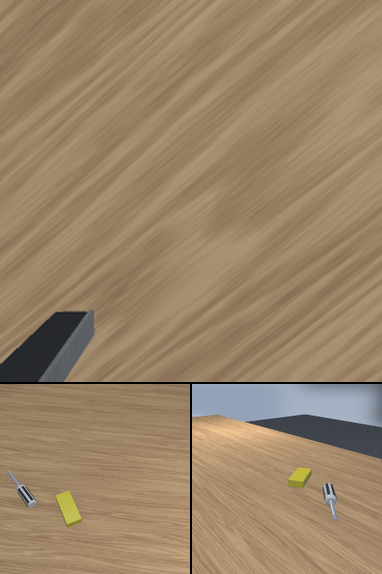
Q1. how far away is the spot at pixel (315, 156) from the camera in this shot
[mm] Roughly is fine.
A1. 207 millimeters.

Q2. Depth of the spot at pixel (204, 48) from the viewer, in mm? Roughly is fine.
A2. 205 millimeters.

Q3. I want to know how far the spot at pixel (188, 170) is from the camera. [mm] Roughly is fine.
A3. 216 millimeters.

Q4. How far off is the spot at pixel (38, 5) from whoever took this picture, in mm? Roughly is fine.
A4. 212 millimeters.

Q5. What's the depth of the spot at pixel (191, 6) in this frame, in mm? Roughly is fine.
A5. 203 millimeters.

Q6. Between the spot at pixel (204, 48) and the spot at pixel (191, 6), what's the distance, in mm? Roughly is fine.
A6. 11 millimeters.

